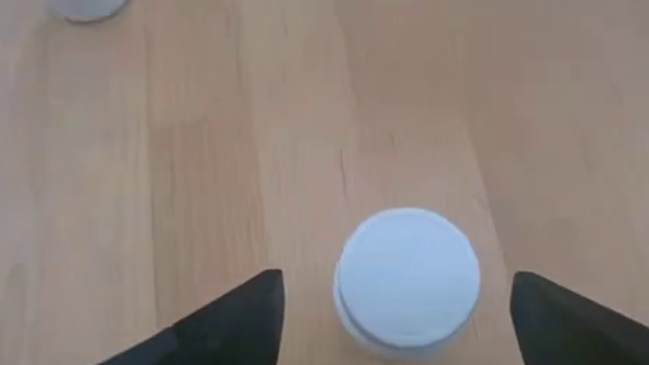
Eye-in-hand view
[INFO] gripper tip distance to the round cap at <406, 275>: 0.7 cm
